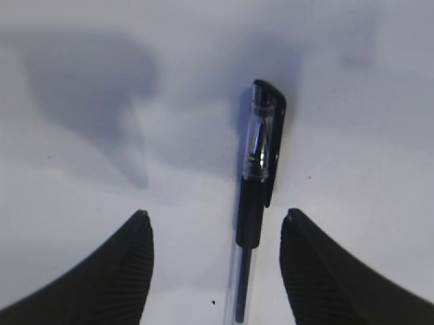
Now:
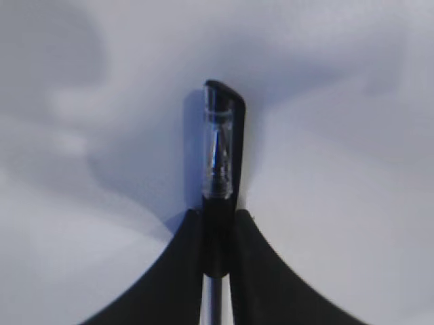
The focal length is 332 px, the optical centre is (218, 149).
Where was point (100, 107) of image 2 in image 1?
[162, 105]
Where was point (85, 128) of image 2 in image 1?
[153, 124]
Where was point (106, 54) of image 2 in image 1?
[159, 61]
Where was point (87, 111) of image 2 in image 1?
[153, 110]
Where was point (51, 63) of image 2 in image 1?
[120, 76]
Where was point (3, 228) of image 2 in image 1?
[106, 213]
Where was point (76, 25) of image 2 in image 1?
[133, 42]
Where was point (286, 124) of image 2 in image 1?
[323, 91]
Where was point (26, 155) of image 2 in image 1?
[114, 153]
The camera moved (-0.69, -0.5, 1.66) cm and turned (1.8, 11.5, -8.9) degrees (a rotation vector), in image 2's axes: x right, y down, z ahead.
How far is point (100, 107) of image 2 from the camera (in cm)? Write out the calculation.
Match in image 1: (162, 105)
Lens distortion: small
With the camera's turn undone = (162, 105) rotated by (-1.8, -11.5, 8.9) degrees = (98, 100)
Shift in y = 100 - 107 = -7 px, too small to triangulate
Depth by eye ≈ 10.5 cm
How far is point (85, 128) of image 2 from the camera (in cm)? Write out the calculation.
Match in image 1: (153, 124)
Lens distortion: small
With the camera's turn undone = (153, 124) rotated by (-1.8, -11.5, 8.9) degrees = (85, 118)
Shift in y = 118 - 128 = -10 px
Pixels from centre = 118 - 149 = -31 px
Depth = (focal length * move down - pixels from centre * move ahead) / shift = (332 * (-0.5) - (-31) * 1.66) / (-10) = (-166 - (-51.46)) / (-10) = -114.54 / (-10) = 11.5 cm
